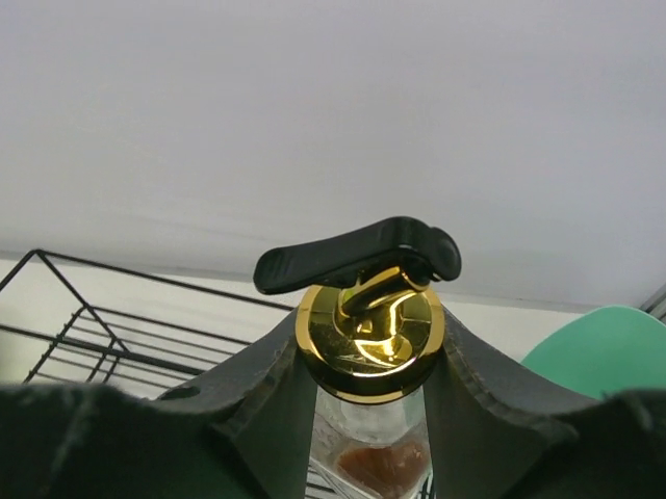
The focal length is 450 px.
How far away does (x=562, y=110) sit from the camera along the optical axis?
0.449 meters

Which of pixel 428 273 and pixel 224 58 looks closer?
pixel 428 273

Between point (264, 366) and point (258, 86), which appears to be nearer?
point (264, 366)

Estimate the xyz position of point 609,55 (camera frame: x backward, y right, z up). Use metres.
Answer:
(-0.399, 0.261, 0.184)

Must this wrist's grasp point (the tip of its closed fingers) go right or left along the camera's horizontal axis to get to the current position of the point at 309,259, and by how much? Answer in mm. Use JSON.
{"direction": "left", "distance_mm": 18}

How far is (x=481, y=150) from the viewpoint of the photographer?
0.503 m

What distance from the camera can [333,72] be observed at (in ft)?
1.493

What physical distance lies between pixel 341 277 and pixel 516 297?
0.691m

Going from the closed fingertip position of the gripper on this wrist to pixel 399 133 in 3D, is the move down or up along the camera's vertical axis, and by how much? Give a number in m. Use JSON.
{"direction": "up", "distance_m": 0.150}

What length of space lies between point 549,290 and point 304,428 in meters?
0.686

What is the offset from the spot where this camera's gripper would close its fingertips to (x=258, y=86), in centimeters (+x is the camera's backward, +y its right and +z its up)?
(-33.2, -9.0, 19.0)

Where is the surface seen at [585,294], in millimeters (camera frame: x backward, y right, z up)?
(-693, 412, -74)

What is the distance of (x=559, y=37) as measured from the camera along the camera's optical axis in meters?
0.395

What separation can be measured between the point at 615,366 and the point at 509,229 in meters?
0.220

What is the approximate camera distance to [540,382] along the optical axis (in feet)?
0.252

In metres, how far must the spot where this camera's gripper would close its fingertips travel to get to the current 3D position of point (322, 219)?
0.488

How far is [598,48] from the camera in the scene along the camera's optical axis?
1.297 feet

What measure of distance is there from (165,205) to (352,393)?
1.968 ft

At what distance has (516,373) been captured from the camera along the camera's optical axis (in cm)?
8.1

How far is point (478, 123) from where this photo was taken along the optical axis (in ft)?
1.561

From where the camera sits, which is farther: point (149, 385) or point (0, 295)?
point (0, 295)

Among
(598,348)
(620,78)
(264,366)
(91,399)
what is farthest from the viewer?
(598,348)

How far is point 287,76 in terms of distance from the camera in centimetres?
46.7

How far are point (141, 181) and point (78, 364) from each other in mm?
270

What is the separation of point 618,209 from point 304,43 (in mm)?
436

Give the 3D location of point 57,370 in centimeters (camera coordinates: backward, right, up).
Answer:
(-65.0, -37.6, -16.7)

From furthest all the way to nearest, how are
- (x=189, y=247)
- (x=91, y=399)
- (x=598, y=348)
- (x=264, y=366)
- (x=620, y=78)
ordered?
1. (x=189, y=247)
2. (x=598, y=348)
3. (x=620, y=78)
4. (x=264, y=366)
5. (x=91, y=399)
